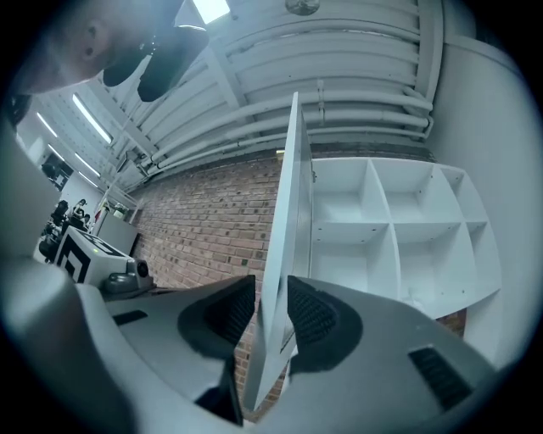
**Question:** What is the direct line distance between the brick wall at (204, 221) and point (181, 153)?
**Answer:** 1.074 m

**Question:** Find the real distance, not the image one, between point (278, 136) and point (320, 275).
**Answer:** 1.119 m

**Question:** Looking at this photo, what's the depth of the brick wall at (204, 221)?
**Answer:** 0.980 m

